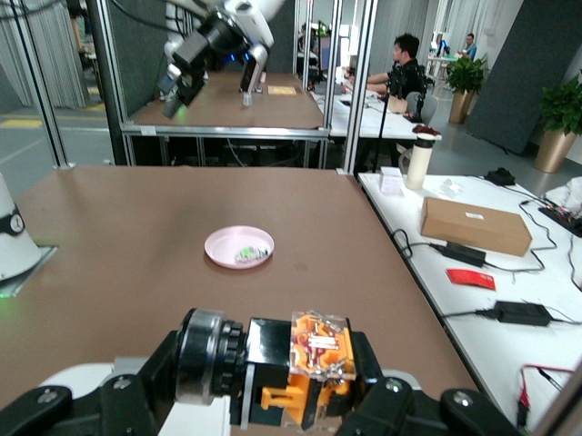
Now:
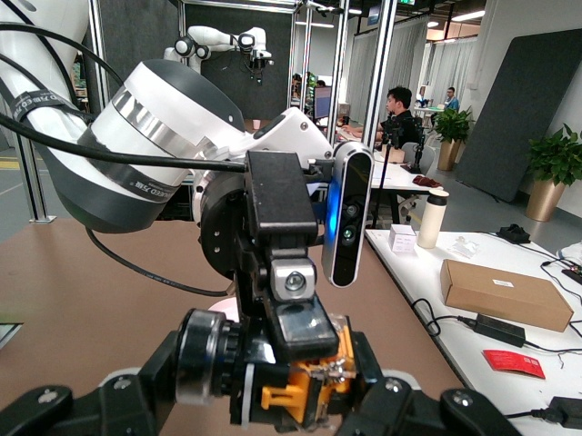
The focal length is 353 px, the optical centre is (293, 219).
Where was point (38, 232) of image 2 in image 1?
[62, 176]
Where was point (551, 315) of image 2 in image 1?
[513, 242]
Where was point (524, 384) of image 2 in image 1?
[475, 293]
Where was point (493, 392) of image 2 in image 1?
[447, 298]
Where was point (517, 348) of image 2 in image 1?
[477, 267]
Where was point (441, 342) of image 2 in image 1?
[411, 264]
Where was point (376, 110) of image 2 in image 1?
[367, 56]
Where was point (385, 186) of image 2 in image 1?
[384, 135]
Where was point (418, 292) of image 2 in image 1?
[398, 224]
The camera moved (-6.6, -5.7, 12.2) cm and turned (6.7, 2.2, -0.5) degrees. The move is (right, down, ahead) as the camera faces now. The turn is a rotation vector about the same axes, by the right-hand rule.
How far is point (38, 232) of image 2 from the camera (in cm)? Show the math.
Same point in image 1: (62, 176)
Lens distortion: small
Corrected for the turn = (62, 176) rotated by (-6.7, -2.2, 0.5) degrees = (44, 215)
Disparity in y = 215 − 232 = -17 px
Pixels from centre = 215 − 219 = -4 px
Depth = (focal length × move down − pixels from centre × move ahead) ÷ disparity = (353 × (-5.7) − (-4) × 12.2) ÷ (-17) = (-2012.1 − (-48.8)) ÷ (-17) = -1963.3 ÷ (-17) = 115.5 cm
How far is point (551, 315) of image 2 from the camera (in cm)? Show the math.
Same point in image 1: (513, 242)
Lens distortion: small
Corrected for the turn = (513, 242) rotated by (-6.7, -2.2, 0.5) degrees = (497, 285)
Disparity in x = 497 − 551 = -54 px
Pixels from centre = 497 − 293 = 204 px
Depth = (focal length × move right − pixels from centre × move ahead) ÷ disparity = (353 × (-6.6) − 204 × 12.2) ÷ (-54) = (-2329.8 − 2488.8) ÷ (-54) = -4818.6 ÷ (-54) = 89.2 cm
